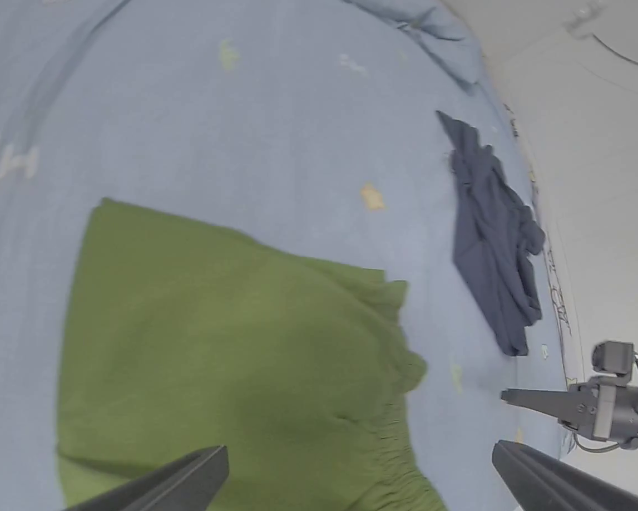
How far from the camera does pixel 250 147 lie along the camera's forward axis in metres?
0.262

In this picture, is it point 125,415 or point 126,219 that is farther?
point 126,219

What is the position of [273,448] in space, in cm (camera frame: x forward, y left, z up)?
(15.5, 3.2, -11.9)

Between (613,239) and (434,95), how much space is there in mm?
593

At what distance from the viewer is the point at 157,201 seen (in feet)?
0.665

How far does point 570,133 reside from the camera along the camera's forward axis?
682 millimetres

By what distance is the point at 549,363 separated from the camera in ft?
1.565

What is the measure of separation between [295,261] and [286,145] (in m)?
0.134

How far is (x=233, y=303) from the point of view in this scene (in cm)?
18.2

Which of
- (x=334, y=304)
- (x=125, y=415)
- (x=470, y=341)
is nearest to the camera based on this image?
(x=125, y=415)

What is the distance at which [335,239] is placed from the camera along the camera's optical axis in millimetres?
276

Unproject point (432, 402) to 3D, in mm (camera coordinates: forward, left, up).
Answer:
(269, -122, -158)

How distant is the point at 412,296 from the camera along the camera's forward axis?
30.5 centimetres

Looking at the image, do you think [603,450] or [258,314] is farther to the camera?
[603,450]

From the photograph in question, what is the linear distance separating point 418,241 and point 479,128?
1.692 ft

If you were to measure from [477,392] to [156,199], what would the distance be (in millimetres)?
413

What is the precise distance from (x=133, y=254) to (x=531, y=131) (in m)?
1.147

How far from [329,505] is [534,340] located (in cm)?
53.2

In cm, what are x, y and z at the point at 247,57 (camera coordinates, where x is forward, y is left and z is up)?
(30.2, 8.5, 22.8)

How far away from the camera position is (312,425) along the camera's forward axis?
0.174 meters

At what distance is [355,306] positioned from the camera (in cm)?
22.6

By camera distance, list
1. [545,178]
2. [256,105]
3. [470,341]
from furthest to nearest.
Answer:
[545,178] > [470,341] > [256,105]
